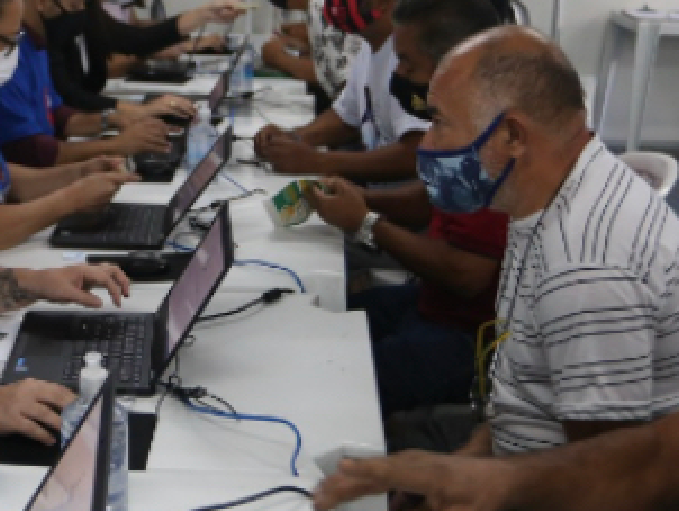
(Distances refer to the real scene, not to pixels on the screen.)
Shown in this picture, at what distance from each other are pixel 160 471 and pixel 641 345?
72 cm

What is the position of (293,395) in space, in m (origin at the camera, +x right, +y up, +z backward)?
(-0.08, -0.24, -1.94)

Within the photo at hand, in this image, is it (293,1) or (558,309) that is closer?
(558,309)

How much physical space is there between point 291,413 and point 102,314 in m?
0.52

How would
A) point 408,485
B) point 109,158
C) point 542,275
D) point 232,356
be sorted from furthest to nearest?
point 109,158, point 232,356, point 542,275, point 408,485

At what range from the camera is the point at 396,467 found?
1.47 metres

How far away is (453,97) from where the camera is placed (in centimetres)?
195

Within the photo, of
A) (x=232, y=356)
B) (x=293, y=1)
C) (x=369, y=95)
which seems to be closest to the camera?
(x=232, y=356)

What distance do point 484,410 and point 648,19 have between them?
508cm

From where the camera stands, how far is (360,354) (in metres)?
2.12

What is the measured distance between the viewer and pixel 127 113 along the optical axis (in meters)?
4.00

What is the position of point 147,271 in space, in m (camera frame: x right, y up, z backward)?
(-0.42, -0.03, -2.50)

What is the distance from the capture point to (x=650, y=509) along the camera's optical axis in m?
1.57

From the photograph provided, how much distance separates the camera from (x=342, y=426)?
183 cm

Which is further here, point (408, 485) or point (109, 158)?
point (109, 158)

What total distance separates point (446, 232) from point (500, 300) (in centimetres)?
61

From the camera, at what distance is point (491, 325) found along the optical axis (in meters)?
2.27

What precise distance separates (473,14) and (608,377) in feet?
4.53

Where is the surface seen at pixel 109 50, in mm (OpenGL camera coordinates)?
(-1025, 910, -5034)

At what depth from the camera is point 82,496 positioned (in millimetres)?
1214

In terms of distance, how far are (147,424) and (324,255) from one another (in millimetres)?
969

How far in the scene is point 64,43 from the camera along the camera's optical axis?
13.7ft

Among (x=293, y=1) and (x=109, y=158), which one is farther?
(x=293, y=1)
